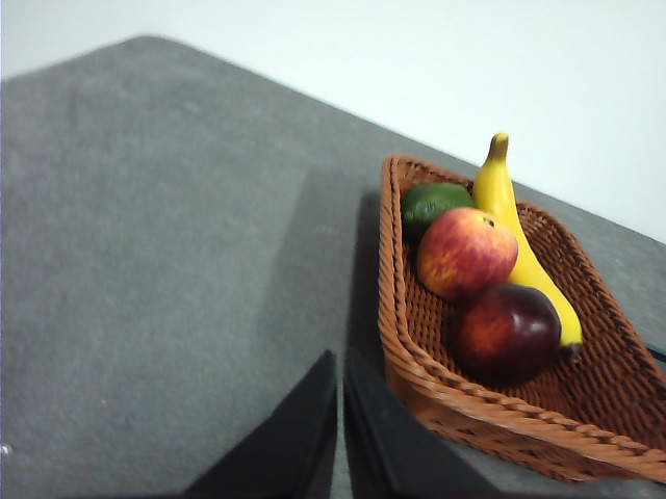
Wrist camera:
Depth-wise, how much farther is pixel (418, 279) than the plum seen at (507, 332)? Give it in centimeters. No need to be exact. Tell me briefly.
Around 9 centimetres deeper.

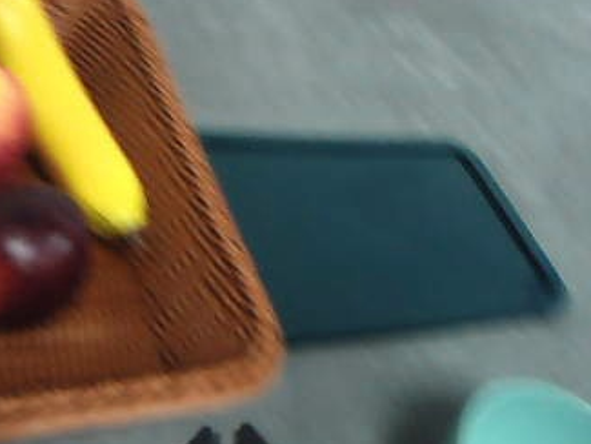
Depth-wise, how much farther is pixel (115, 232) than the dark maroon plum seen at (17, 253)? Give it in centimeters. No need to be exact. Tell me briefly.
Around 7 centimetres deeper.

